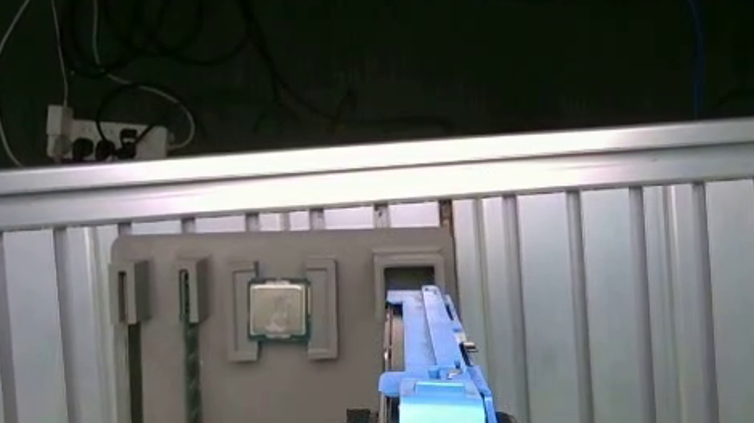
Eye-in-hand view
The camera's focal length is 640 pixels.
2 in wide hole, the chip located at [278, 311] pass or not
yes
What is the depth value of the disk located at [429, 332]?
18.6 cm
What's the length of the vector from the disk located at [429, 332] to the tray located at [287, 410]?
23.2 cm
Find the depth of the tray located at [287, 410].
38.5 cm
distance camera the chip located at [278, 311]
37.4 cm
